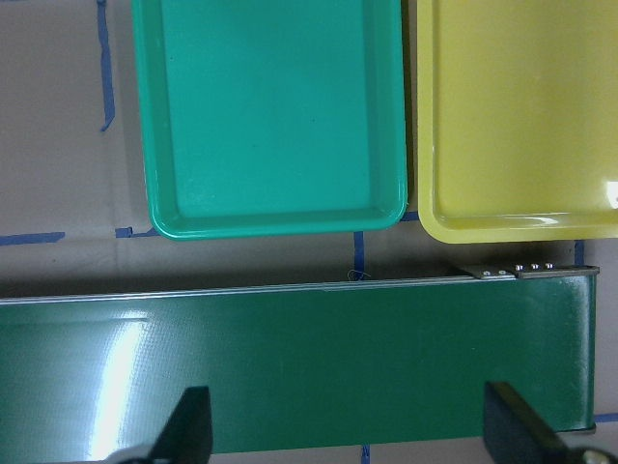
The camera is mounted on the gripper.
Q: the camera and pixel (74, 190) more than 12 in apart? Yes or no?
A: Yes
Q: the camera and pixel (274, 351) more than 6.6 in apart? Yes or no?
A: Yes
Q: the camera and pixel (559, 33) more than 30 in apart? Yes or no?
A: No
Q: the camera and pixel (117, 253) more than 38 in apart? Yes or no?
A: No
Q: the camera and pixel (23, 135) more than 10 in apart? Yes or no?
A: Yes
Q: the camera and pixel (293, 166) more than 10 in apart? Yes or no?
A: Yes
